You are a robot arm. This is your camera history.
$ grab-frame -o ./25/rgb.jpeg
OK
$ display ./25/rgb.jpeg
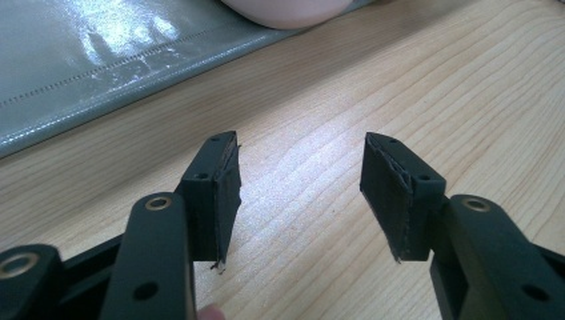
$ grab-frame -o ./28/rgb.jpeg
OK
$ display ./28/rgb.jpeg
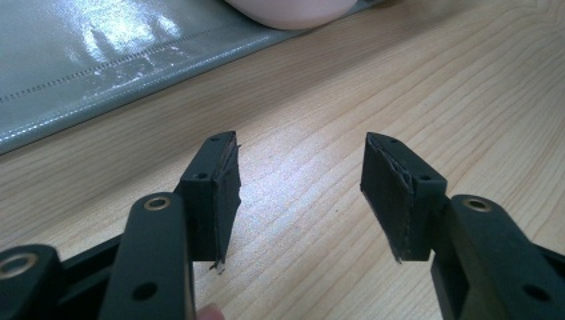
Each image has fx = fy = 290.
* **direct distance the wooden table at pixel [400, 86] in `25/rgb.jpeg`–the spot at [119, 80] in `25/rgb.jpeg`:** 17.7cm
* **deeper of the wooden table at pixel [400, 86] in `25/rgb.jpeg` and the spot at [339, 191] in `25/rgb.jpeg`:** the wooden table at pixel [400, 86] in `25/rgb.jpeg`
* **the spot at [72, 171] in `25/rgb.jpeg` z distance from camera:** 13.4cm
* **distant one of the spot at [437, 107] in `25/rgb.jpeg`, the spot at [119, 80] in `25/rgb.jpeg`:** the spot at [437, 107] in `25/rgb.jpeg`
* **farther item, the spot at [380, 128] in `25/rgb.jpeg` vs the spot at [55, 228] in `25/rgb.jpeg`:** the spot at [380, 128] in `25/rgb.jpeg`
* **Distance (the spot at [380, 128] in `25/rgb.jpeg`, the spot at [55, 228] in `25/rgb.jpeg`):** 17.4cm
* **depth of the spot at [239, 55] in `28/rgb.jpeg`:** 18.4cm
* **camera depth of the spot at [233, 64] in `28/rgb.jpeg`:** 18.3cm
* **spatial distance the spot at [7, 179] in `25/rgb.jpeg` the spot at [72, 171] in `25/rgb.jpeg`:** 2.5cm
